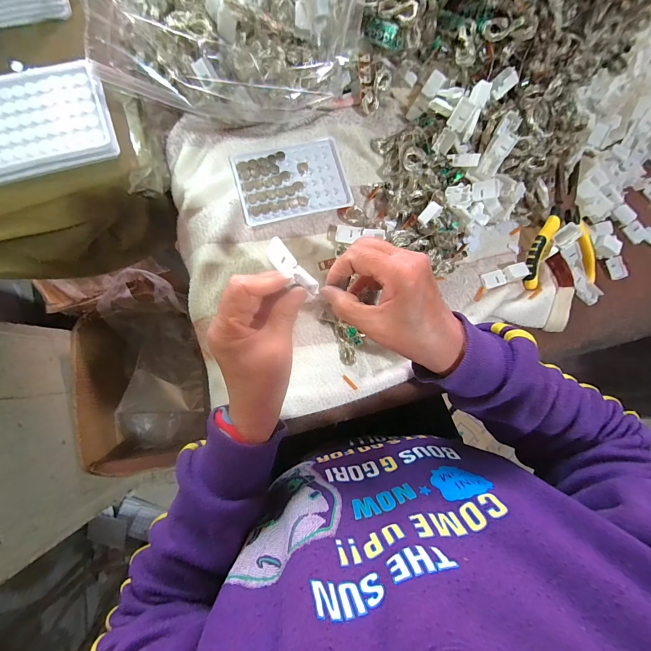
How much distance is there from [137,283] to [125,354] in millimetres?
258

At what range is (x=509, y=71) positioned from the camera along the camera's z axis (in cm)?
32.0

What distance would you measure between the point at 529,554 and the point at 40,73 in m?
0.589

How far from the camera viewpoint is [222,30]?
0.291m

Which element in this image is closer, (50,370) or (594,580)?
(594,580)

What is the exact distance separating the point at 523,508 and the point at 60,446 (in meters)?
0.845

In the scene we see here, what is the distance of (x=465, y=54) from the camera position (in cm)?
33.1

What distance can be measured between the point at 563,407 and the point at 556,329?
148 millimetres

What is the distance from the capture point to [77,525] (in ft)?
2.143

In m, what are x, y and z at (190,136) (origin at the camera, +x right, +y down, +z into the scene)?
(-0.158, -0.221, 0.356)

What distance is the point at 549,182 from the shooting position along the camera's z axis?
36.2cm

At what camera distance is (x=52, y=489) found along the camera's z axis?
0.612 m

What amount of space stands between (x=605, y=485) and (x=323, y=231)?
0.340m

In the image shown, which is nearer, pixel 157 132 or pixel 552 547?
pixel 552 547

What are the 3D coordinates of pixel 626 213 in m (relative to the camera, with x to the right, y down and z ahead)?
(0.392, -0.146, 0.396)

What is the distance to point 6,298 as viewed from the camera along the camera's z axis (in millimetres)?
895

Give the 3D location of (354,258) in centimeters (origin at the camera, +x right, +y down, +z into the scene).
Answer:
(2.1, -4.9, 22.2)

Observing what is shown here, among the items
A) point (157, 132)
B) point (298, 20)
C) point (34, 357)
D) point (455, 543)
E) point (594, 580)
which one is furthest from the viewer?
point (34, 357)

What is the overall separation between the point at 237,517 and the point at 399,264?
23.7cm

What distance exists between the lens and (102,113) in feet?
1.001

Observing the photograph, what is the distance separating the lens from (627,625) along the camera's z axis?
14.4 centimetres

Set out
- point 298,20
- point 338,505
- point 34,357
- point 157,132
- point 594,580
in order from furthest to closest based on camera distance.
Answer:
1. point 34,357
2. point 157,132
3. point 298,20
4. point 338,505
5. point 594,580

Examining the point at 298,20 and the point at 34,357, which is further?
the point at 34,357
